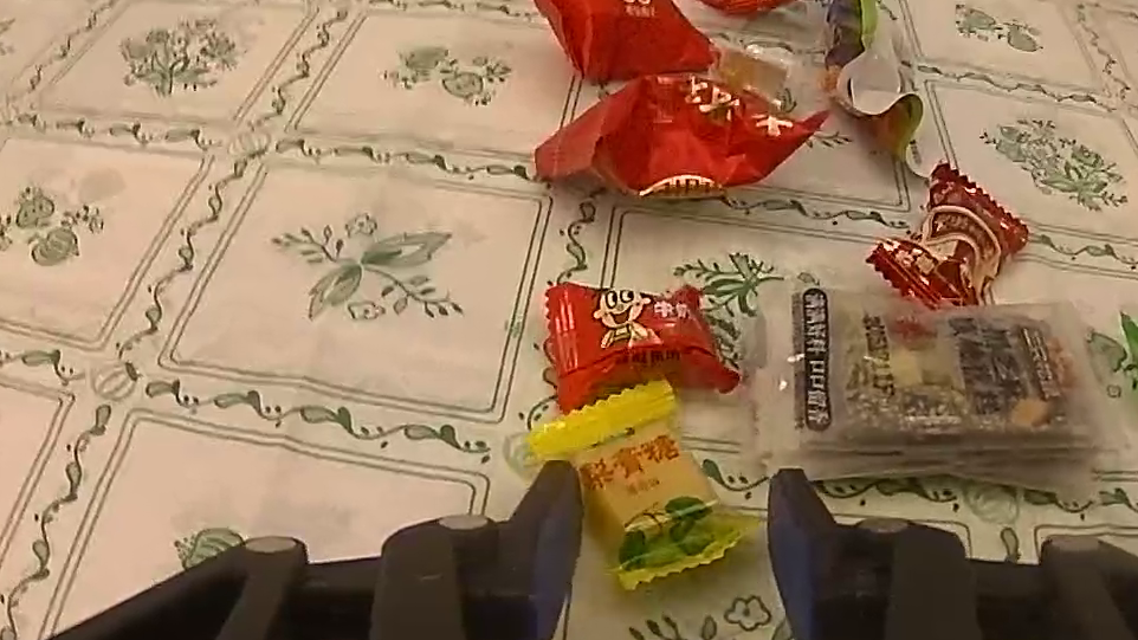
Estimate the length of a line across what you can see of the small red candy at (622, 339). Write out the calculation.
Actual span ≈ 3.6 cm
Edge pixels: (545, 349), (709, 329)
Span in pixels = √((709 - 545)² + (349 - 329)²) = 165 px
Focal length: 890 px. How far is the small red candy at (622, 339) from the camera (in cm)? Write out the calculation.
Depth = focal length × actual span / span in pixels = 890 × 3.6 / 165 = 19.4 cm
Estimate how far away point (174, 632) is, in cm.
7.3
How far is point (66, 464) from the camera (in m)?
0.155
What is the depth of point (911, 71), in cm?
30.2
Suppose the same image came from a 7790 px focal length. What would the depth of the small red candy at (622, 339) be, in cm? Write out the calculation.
Depth = focal length × actual span / span in pixels = 7790 × 3.6 / 165 = 170.0 cm
